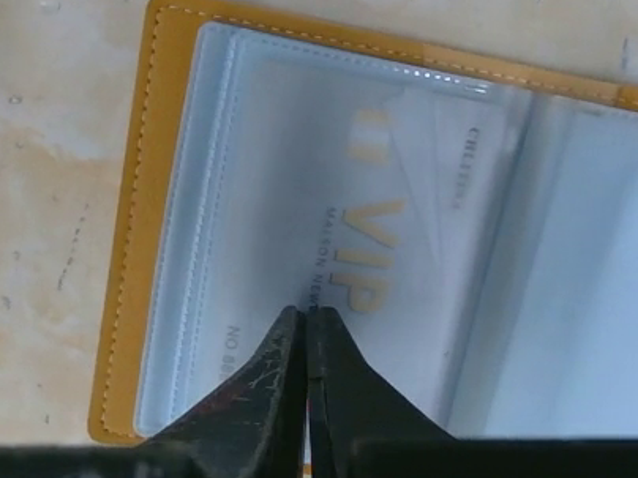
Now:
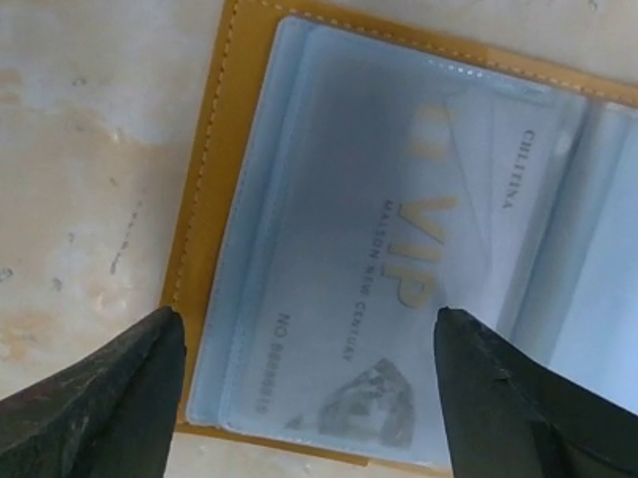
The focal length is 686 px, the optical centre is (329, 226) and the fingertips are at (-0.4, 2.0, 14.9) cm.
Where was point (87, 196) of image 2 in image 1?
[29, 214]
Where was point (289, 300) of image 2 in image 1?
[237, 312]
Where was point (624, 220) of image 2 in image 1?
[574, 219]
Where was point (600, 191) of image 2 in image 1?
[546, 191]
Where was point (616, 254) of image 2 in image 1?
[568, 257]
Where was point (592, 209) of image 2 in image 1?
[540, 210]
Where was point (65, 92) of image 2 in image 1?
[2, 110]
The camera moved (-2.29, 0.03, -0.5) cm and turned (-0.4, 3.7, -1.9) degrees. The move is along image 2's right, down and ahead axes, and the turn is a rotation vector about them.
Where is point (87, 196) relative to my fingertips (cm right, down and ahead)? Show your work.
In image 1: (29, 214)
Lens distortion: small
With the camera's turn undone = (29, 214) rotated by (0.4, -3.7, 1.9) degrees = (-25, 198)
Shift in x = -25 - 87 = -112 px
Pixels from centre = -25 - 329 = -354 px
Depth = (focal length · move right - pixels from centre · move ahead) / shift = (686 · (-2.29) - (-354) · (-0.5)) / (-112) = (-1570.94 - 177) / (-112) = -1747.94 / (-112) = 15.6 cm
Right of the camera = (x - centre x) · depth / focal length = (87 - 329) · 15.6 / 686 = -5.5 cm
Down from the camera = (y - centre y) · depth / focal length = (196 - 226) · 15.6 / 686 = -0.7 cm
From the fingertips = (right, down, depth) - fingertips = (-5.5, -0.7, 15.6) - (-0.4, 2.0, 14.9) = (-5.1, -2.7, 0.7) cm
Would closing now pinch that exact spot? no
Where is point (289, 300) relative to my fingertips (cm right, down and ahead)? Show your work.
In image 1: (237, 312)
Lens distortion: small
With the camera's turn undone = (237, 312) rotated by (0.4, -3.7, 1.9) degrees = (189, 304)
Shift in x = 189 - 289 = -100 px
Pixels from centre = 189 - 329 = -140 px
Depth = (focal length · move right - pixels from centre · move ahead) / shift = (686 · (-2.29) - (-140) · (-0.5)) / (-100) = (-1570.94 - 70) / (-100) = -1640.94 / (-100) = 16.4 cm
Right of the camera = (x - centre x) · depth / focal length = (289 - 329) · 16.4 / 686 = -1.0 cm
Down from the camera = (y - centre y) · depth / focal length = (300 - 226) · 16.4 / 686 = 1.8 cm
From the fingertips = (right, down, depth) - fingertips = (-1.0, 1.8, 16.4) - (-0.4, 2.0, 14.9) = (-0.6, -0.2, 1.5) cm
Would closing now pinch that exact spot? maybe
